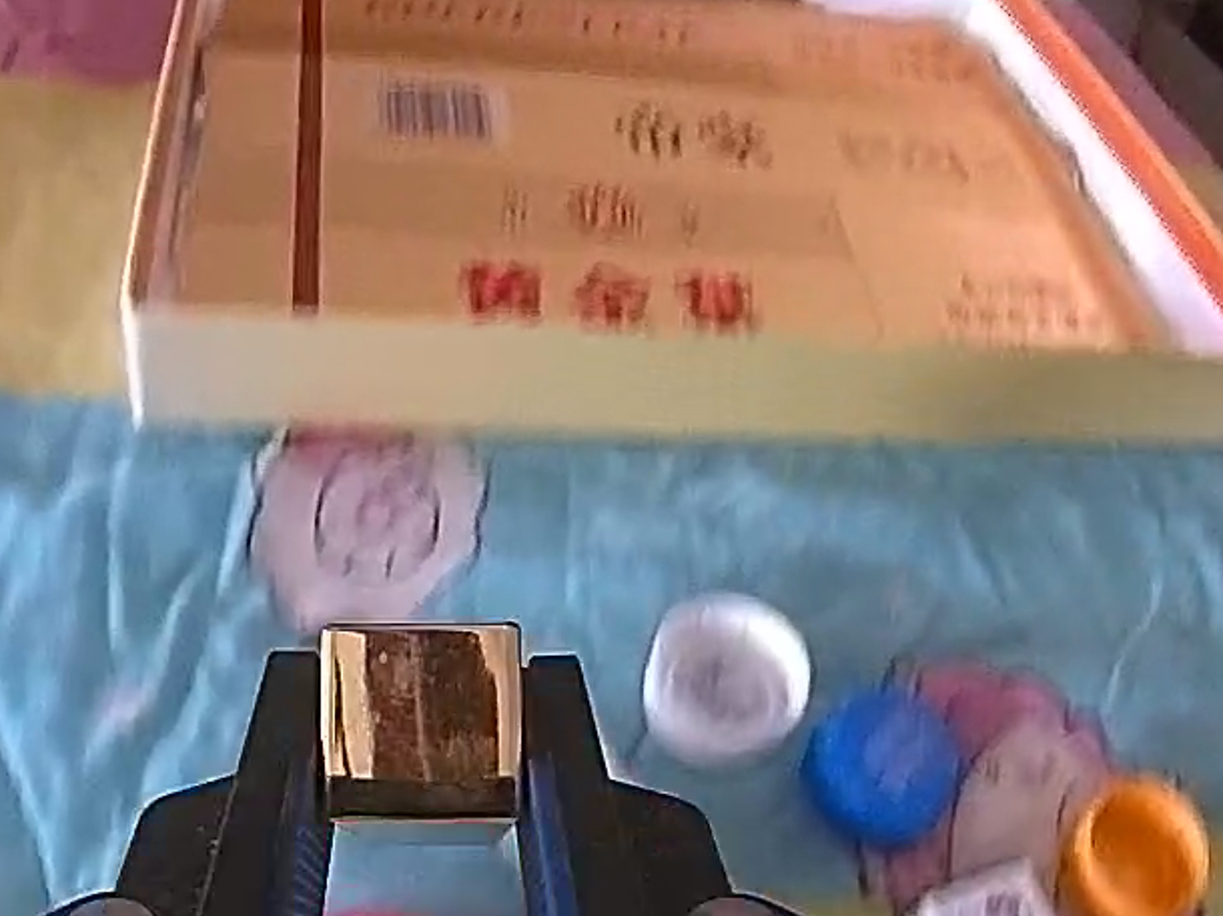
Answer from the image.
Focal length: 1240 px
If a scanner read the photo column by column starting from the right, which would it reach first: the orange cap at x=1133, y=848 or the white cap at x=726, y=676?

The orange cap

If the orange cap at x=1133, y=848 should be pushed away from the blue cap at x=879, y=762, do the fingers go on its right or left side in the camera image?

Left

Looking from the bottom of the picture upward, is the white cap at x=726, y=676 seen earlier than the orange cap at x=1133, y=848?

No

